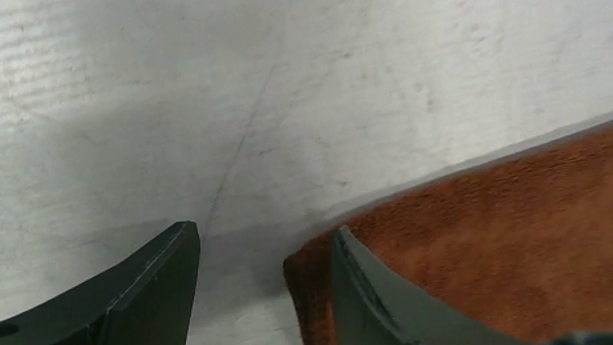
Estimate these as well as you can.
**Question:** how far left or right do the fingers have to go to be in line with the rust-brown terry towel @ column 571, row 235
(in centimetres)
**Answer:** right: 11.5 cm

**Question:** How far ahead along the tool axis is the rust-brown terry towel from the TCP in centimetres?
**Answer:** ~2.6 cm

